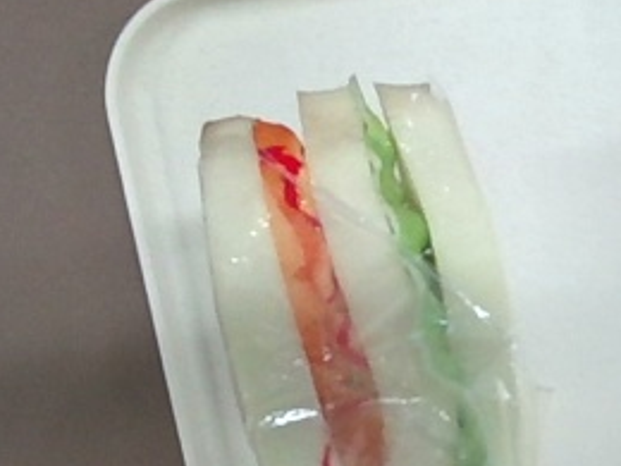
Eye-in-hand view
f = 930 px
(1) Under 500 mm from the camera, the surface at column 600, row 39?
Solution: Yes.
(2) Give me the difference in range between the surface at column 483, row 27 and the surface at column 378, row 345, the first being farther. Measure in mm.
Solution: 163 mm.
(3) Please compute the straight-line distance between the surface at column 540, row 89 and the surface at column 118, row 252. Measure in mm.
Solution: 145 mm.
